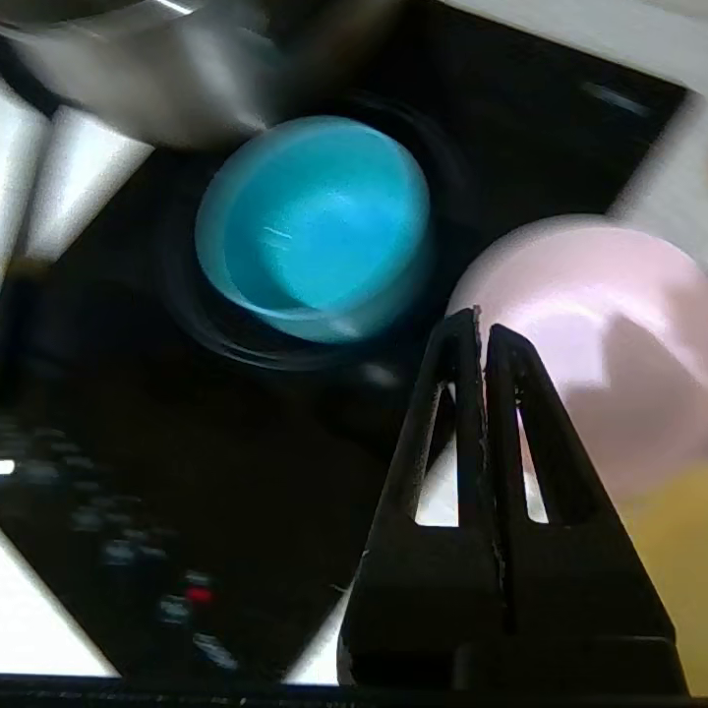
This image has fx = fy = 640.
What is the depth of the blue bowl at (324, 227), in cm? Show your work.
Physical size ≈ 12.4 cm
Edges: (223, 166), (424, 288)
Apparent size = √((424 − 223)² + (288 − 166)²) = 235 px
Depth = focal length × physical size ÷ apparent size = 640 × 12.4 ÷ 235 = 33.8 cm
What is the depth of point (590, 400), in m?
0.30
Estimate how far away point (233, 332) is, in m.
0.36
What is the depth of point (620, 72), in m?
0.35
